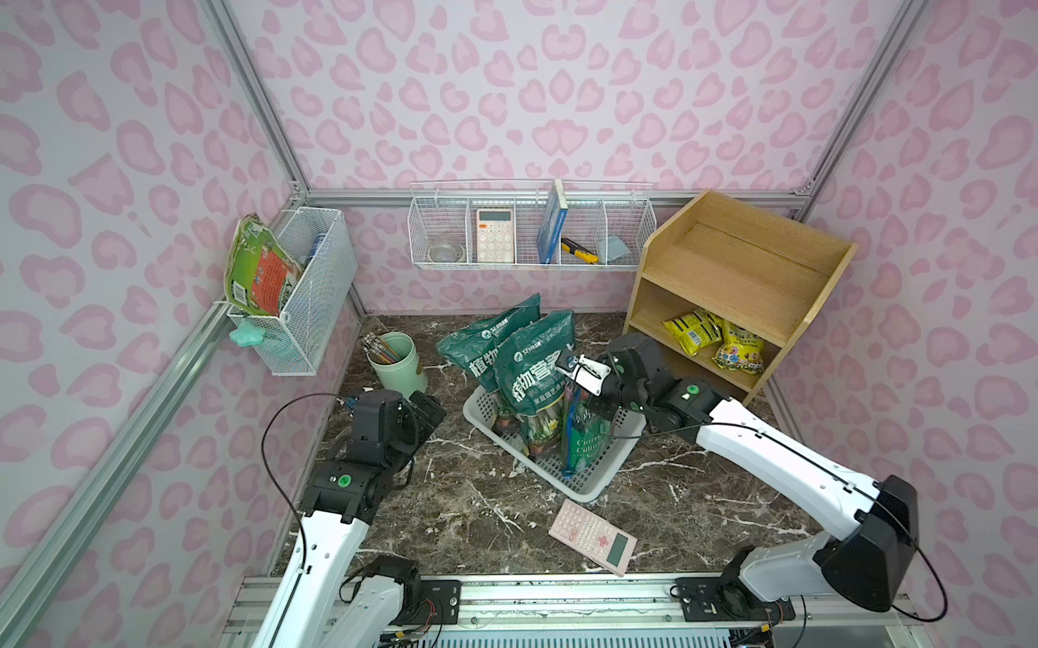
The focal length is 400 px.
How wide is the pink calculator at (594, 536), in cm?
8.0
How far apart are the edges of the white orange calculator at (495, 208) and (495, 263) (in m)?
0.130
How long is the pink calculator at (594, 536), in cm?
16.4
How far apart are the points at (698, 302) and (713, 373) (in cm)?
18.0
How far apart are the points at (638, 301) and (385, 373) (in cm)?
61.5
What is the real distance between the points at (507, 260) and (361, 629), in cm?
74.6
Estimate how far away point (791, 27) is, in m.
0.740
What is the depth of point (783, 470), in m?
0.458
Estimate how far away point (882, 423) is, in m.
0.808
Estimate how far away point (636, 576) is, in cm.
78.7
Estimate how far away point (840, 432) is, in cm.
92.0
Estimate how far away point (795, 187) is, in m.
0.966
